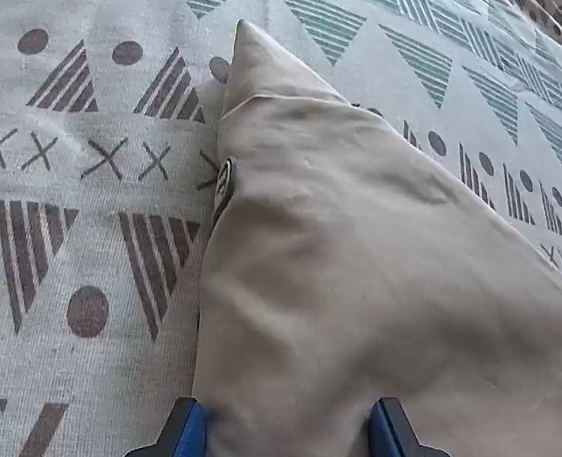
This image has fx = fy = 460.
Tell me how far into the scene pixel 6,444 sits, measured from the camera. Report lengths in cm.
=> Approx. 10.8 cm.
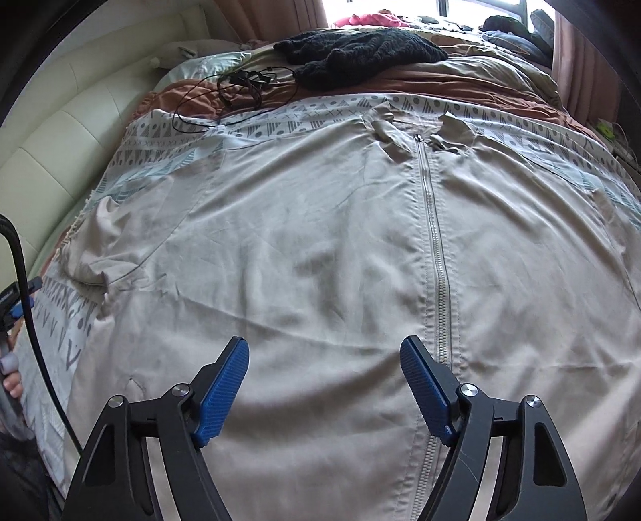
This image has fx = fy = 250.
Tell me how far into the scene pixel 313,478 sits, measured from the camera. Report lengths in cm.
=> Approx. 11.2 cm.
